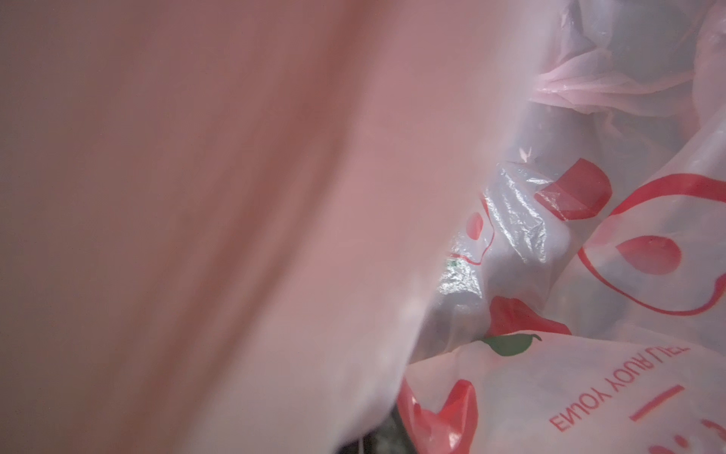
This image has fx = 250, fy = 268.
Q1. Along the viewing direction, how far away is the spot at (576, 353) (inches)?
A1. 4.5 in

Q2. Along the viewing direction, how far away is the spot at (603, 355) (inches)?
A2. 4.4 in

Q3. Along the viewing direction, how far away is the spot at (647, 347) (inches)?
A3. 4.3 in

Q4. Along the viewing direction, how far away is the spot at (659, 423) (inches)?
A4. 3.6 in

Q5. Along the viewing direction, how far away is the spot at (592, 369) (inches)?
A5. 4.3 in

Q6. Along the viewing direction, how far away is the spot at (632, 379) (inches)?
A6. 4.0 in

